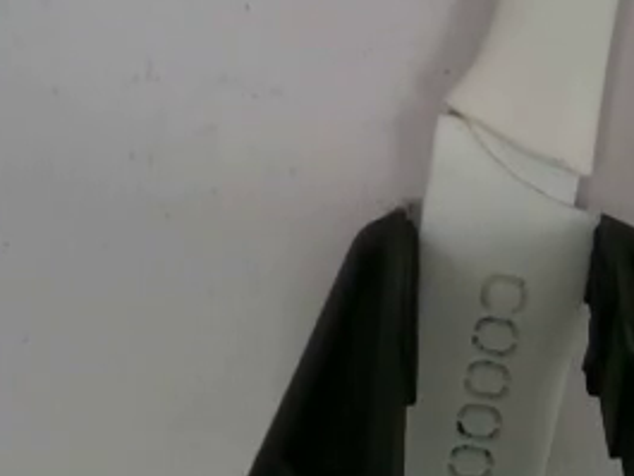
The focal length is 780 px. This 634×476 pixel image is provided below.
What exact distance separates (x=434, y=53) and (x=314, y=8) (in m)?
0.02

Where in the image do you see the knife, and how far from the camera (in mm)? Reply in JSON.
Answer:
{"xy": [553, 29], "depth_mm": 115}

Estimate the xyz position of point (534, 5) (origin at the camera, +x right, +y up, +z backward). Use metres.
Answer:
(0.033, 0.035, -0.116)

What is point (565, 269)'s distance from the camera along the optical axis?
119 millimetres

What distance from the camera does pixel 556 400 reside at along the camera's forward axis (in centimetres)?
12.7

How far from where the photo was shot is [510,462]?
0.13m

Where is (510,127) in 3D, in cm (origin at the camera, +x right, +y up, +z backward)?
(3.0, 1.7, -11.8)

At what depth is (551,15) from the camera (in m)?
0.12

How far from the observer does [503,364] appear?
12.5cm

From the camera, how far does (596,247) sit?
0.12 meters

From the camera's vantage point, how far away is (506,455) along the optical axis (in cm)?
13.0

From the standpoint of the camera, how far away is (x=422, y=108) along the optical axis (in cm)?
13.1
